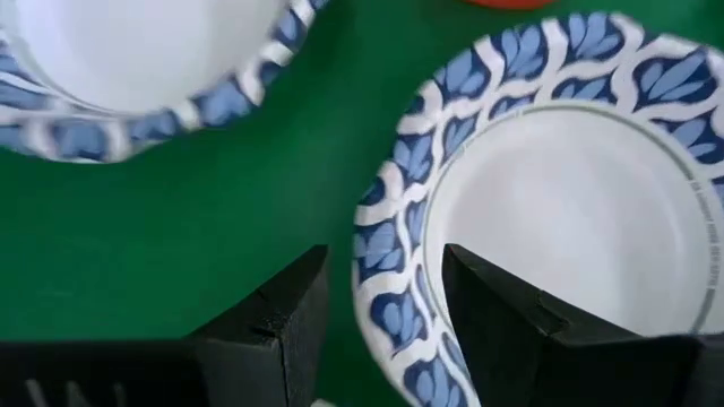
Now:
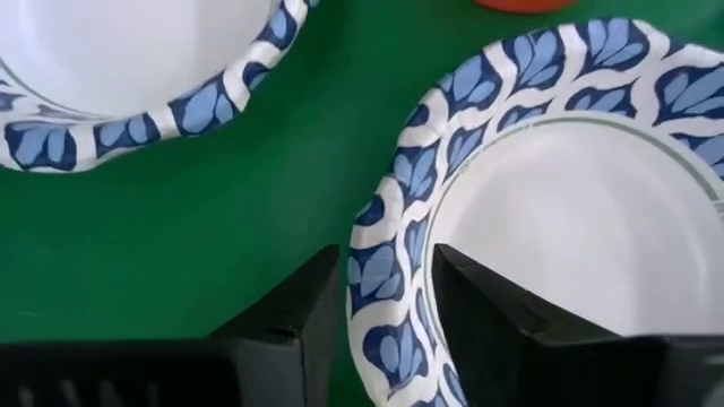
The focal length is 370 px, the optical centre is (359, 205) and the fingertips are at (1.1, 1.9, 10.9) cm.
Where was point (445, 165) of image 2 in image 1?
[441, 151]
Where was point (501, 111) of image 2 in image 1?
[491, 101]
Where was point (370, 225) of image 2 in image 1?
[372, 205]
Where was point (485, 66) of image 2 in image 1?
[475, 59]
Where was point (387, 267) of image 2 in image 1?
[389, 242]
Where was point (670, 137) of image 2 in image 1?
[649, 122]
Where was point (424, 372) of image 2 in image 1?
[424, 336]
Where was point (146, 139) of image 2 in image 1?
[174, 132]
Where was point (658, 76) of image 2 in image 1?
[635, 66]
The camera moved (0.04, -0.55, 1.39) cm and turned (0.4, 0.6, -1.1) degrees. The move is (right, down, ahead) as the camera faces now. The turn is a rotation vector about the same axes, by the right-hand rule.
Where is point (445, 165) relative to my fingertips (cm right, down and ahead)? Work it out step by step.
Match in image 1: (441, 151)
Lens distortion: small
Corrected for the turn = (441, 151) rotated by (-0.4, -0.6, 1.1) degrees = (438, 155)
Shift in y = 155 − 165 = -10 px
Pixels from centre = 155 − 205 = -50 px
Depth = (focal length × move down − pixels from centre × move ahead) / shift = (370 × (-0.55) − (-50) × 1.39) / (-10) = (-203.5 − (-69.5)) / (-10) = -134 / (-10) = 13.4 cm
Right of the camera = (x − centre x) × depth / focal length = (445 − 359) × 13.4 / 370 = 3.1 cm
Down from the camera = (y − centre y) × depth / focal length = (165 − 205) × 13.4 / 370 = -1.4 cm
From the fingertips = (right, down, depth) − fingertips = (3.1, -1.4, 13.4) − (1.1, 1.9, 10.9) = (2.0, -3.3, 2.5) cm
If I closed now, would that point be between the fingertips? no
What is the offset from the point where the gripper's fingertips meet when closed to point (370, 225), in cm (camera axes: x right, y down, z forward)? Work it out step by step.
Match in image 1: (372, 205)
Lens distortion: small
Corrected for the turn = (372, 205) rotated by (-0.4, -0.6, 1.1) degrees = (368, 208)
Shift in y = 208 − 225 = -17 px
Pixels from centre = 208 − 205 = 3 px
Depth = (focal length × move down − pixels from centre × move ahead) / shift = (370 × (-0.55) − 3 × 1.39) / (-17) = (-203.5 − 4.17) / (-17) = -207.67 / (-17) = 12.2 cm
Right of the camera = (x − centre x) × depth / focal length = (370 − 359) × 12.2 / 370 = 0.4 cm
Down from the camera = (y − centre y) × depth / focal length = (225 − 205) × 12.2 / 370 = 0.7 cm
From the fingertips = (right, down, depth) − fingertips = (0.4, 0.7, 12.2) − (1.1, 1.9, 10.9) = (-0.7, -1.2, 1.3) cm
If I closed now, would that point be between the fingertips? no
